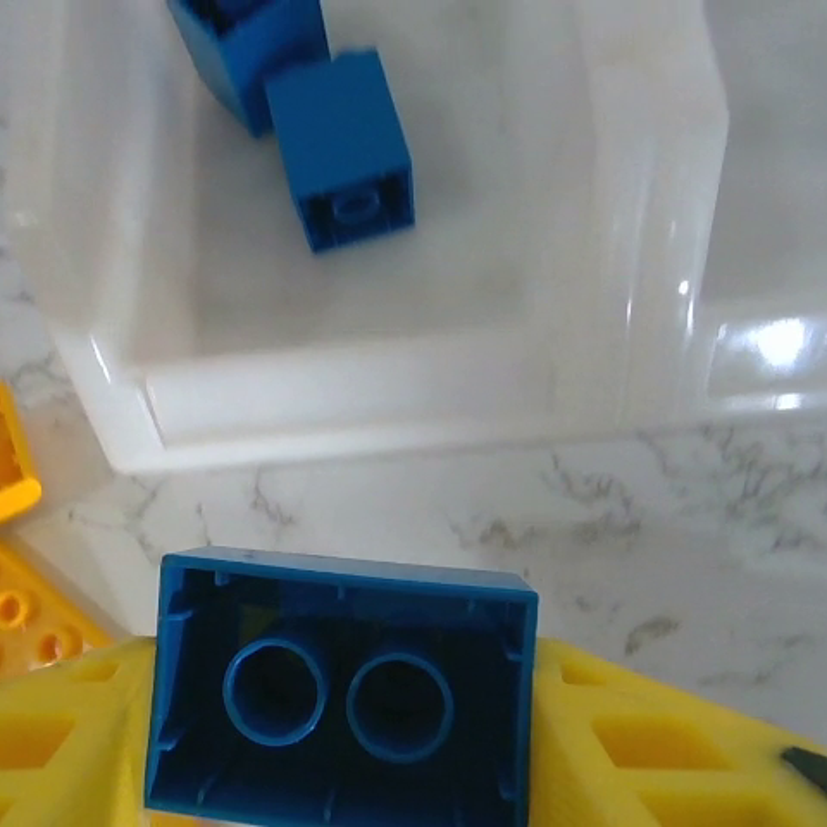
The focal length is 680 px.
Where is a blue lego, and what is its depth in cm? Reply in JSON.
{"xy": [336, 693], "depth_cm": 9.2}
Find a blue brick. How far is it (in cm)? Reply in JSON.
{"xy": [240, 42], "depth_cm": 17.7}
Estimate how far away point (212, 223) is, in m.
0.211
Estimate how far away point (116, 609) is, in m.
0.187
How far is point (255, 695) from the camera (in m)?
0.093
